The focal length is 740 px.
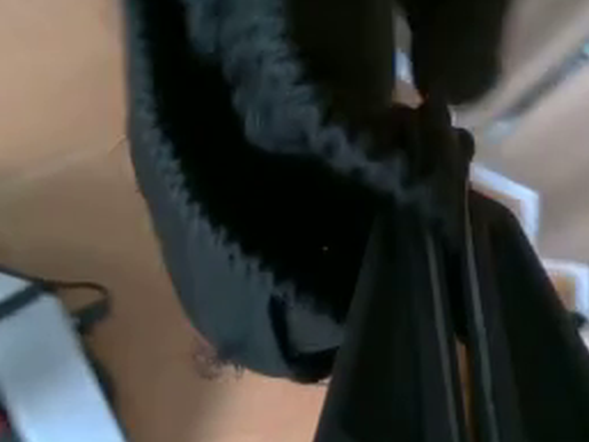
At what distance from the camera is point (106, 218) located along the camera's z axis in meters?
1.268

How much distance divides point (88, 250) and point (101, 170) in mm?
138

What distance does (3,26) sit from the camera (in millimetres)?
1329

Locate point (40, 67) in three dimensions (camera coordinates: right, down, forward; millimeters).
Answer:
(-422, -257, 1318)

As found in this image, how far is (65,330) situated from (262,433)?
0.399m

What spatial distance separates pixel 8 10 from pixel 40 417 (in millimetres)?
739

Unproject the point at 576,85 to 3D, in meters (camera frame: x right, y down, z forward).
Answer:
(0.400, -0.192, 1.017)

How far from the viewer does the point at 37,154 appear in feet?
4.203

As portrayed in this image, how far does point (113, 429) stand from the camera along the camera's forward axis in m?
0.945

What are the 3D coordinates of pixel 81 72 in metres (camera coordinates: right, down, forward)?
(-0.357, -0.252, 1.324)

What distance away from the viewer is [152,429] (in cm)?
119.7

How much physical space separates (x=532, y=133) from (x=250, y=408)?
64.7cm

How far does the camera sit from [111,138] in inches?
51.09

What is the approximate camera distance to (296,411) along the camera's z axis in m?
1.230

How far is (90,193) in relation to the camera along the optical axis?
1274mm

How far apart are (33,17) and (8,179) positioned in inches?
11.45

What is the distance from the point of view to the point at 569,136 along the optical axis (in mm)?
1147

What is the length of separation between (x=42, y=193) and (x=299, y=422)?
56.2 cm
